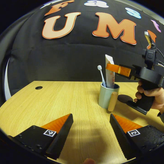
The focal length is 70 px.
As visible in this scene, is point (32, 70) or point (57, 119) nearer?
point (57, 119)

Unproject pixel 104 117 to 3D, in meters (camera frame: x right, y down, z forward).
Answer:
(0.083, 0.159, 0.243)

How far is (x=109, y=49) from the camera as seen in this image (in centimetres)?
47.1

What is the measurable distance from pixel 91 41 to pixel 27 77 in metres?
0.688

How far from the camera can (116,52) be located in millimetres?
481

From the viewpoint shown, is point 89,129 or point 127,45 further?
point 127,45

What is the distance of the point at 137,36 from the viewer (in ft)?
1.246

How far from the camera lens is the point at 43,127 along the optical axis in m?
0.079

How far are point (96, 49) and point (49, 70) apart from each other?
16.13 inches

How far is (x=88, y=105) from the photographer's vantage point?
0.321 metres

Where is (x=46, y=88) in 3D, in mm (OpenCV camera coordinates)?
(-254, 52, 472)

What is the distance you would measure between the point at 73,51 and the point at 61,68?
0.571 ft

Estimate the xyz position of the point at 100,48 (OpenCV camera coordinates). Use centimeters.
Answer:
(13.0, -28.1, 47.0)

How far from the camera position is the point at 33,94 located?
0.384 meters

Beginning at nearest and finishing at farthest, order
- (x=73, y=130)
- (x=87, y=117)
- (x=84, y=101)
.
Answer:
(x=73, y=130) < (x=87, y=117) < (x=84, y=101)

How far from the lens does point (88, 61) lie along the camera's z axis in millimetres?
525

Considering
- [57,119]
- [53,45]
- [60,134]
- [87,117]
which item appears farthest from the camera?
[53,45]

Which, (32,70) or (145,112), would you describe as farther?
(32,70)

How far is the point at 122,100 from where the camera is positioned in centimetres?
34.3

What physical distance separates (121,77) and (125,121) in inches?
23.26

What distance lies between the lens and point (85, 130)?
187 mm

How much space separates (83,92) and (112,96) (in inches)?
9.51

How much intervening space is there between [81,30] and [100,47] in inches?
8.25
